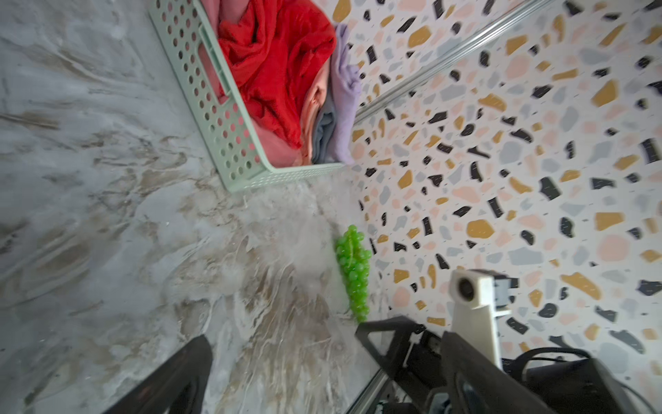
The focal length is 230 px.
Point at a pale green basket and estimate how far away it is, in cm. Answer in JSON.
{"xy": [180, 20], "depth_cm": 26.5}
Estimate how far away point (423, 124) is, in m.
0.767
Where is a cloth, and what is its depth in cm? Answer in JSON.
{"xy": [345, 81], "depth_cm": 33.6}
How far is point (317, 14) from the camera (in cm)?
34.4
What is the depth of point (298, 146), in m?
0.403
